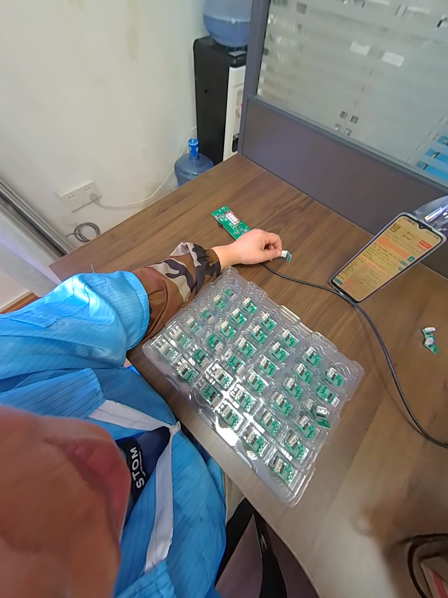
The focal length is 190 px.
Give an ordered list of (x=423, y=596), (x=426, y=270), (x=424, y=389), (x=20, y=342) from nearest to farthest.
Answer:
(x=20, y=342) < (x=423, y=596) < (x=424, y=389) < (x=426, y=270)

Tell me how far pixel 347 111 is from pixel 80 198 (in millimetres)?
1491

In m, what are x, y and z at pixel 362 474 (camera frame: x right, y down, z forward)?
(0.203, 0.257, 0.280)

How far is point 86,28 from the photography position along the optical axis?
2.186 feet

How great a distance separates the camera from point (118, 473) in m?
0.068

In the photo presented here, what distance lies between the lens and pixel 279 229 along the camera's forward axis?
0.474 m

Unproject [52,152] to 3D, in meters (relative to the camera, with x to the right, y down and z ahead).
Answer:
(-0.866, -0.743, 0.968)

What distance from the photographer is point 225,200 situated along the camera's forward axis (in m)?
0.509

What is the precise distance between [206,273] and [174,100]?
1193 mm

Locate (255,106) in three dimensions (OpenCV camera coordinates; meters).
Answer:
(0.078, -0.481, 0.479)

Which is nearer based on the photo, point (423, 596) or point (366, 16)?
point (423, 596)

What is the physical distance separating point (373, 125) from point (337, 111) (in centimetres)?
21.3

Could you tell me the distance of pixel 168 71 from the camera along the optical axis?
34.55 inches

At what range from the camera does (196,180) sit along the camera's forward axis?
0.526 m

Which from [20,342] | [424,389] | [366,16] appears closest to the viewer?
[20,342]

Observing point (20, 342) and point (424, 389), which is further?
point (424, 389)

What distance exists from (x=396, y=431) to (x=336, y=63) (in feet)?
5.191

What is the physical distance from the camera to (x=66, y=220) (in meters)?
0.991

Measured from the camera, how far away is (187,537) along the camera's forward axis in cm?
18.2

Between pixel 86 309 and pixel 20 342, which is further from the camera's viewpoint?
pixel 86 309

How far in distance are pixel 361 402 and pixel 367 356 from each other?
0.277ft

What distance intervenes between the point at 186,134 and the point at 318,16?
0.812 metres

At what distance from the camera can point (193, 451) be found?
10.13 inches
